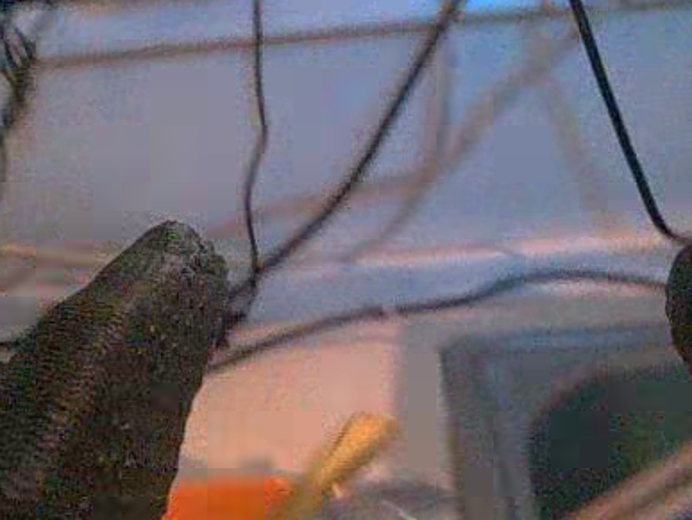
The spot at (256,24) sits 47 cm from the camera.
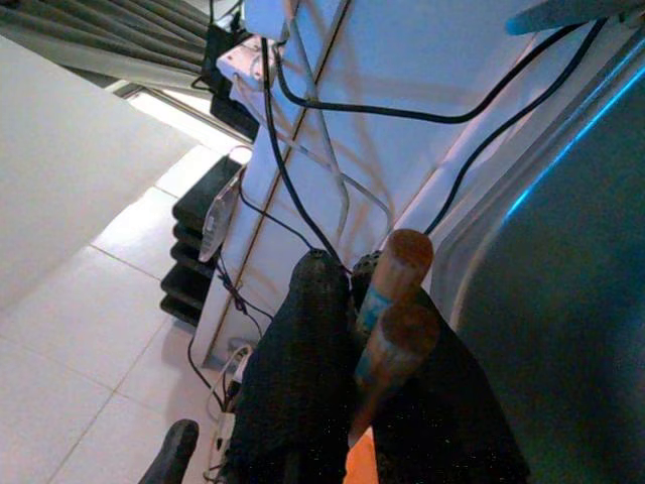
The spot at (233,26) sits 47 cm from the camera.
